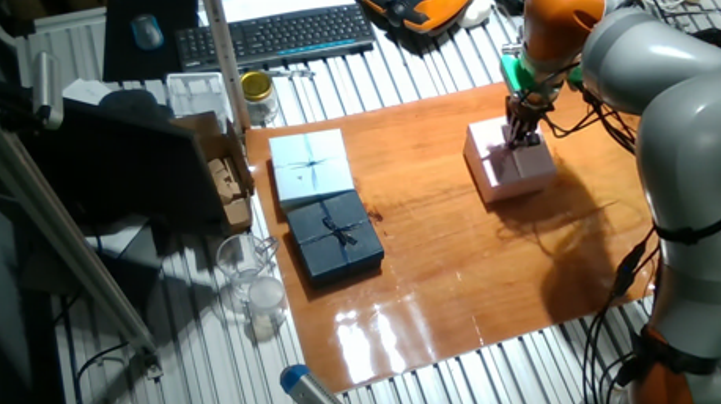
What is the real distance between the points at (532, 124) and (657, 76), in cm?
43.8
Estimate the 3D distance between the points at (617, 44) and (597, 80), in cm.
5.9
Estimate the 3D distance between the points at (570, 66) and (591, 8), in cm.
13.0
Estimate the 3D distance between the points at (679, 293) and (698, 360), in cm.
9.1
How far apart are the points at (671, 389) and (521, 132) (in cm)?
64.2
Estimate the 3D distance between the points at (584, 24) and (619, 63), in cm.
17.9
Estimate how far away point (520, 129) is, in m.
1.41
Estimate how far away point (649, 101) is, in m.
0.97
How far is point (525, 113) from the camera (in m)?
1.35
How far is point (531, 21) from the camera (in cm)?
116.0
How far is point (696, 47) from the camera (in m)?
0.94
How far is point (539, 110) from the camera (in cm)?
134.1
